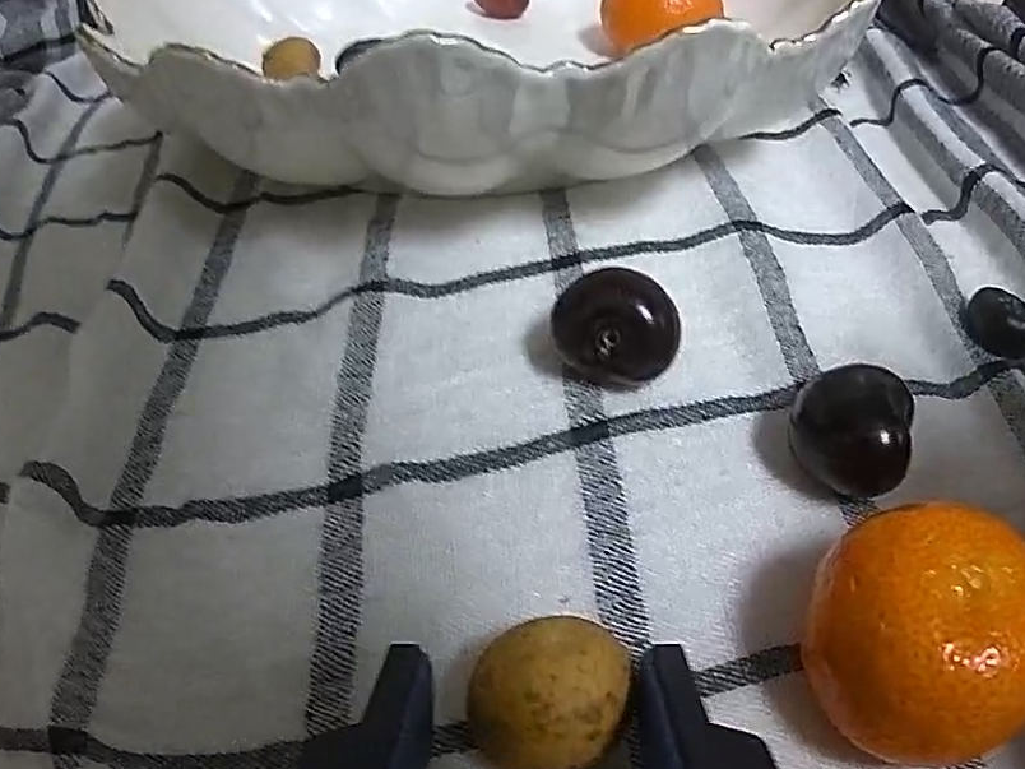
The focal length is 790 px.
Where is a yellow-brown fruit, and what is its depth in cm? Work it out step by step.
Location: (550, 694)
Edges: (467, 697), (629, 697)
Apparent span = 629 - 467 = 162 px
Real span ≈ 2.4 cm
Distance from the camera = focal length · real span / apparent span = 790 · 2.4 / 162 = 11.7 cm
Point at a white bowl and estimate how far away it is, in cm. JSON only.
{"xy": [492, 124], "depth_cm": 16.6}
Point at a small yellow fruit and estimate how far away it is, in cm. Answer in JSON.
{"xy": [291, 56], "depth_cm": 25.6}
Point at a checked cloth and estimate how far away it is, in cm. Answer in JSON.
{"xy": [161, 494], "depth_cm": 15.9}
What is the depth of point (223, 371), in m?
0.182
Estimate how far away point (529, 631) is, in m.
0.117
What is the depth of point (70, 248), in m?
0.225
